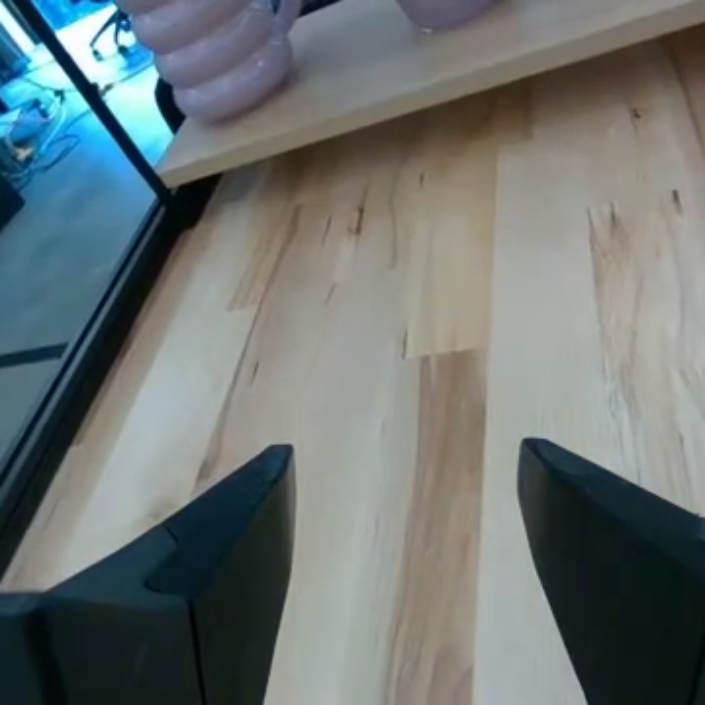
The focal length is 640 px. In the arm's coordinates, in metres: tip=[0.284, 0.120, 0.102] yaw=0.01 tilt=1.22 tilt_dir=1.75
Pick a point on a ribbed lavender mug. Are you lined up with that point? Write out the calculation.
Ribbed lavender mug: pixel (218, 42)
Where the gripper would land, going straight down: (541, 693)
Error right in the picture ~ -0.093 m
Error up in the picture ~ 0.351 m
Picture right, in the arm's axes = (cos(yaw), sin(yaw)) = (cos(0.01), sin(0.01)) = (1.000, 0.010)
Picture up, in the arm's axes = (-sin(yaw), cos(yaw)) = (-0.010, 1.000)
Move = error right * picture right + error up * picture up = -0.093 * (1.000, 0.010) + 0.351 * (-0.010, 1.000) = (-0.097, 0.350) m
New position = tip + move = (0.284, 0.120) + (-0.097, 0.350) = (0.187, 0.470) m
Length of the move = sqrt((-0.097)**2 + 0.350**2) = 0.363 m
Lined up (within 0.02 m)? 0.363 >= 0.02, so no
